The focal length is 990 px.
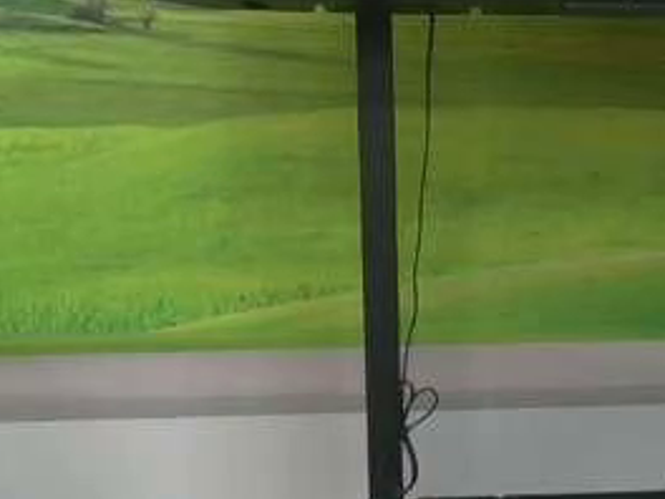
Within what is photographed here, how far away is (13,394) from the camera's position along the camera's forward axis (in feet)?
4.45

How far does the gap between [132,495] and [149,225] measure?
354 mm

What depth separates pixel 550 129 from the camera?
4.176 feet

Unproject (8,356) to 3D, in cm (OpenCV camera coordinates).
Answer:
(-41.2, 14.4, 135.7)

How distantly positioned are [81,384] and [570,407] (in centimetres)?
63.9

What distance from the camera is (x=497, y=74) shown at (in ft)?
4.21

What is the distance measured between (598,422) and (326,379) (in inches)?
14.32

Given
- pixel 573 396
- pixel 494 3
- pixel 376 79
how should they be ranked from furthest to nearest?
pixel 573 396, pixel 376 79, pixel 494 3

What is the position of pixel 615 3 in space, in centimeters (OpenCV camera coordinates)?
(29.9, -25.9, 104.3)

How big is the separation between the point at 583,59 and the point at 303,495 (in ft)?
2.21

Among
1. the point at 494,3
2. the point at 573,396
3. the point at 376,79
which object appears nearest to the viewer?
the point at 494,3

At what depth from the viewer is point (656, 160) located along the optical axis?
1.25 meters

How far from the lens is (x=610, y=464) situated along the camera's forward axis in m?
1.25

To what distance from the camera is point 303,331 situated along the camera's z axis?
1.31 m

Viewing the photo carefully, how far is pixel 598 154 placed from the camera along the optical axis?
1.26 m

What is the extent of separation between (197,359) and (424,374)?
0.29 metres

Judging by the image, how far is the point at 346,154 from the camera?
4.282ft

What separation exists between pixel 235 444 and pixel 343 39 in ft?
1.78

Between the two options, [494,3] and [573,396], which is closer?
[494,3]

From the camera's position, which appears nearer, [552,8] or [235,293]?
[552,8]

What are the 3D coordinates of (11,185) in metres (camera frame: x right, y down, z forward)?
(-0.399, -0.075, 1.360)

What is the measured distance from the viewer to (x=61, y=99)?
1.35 meters
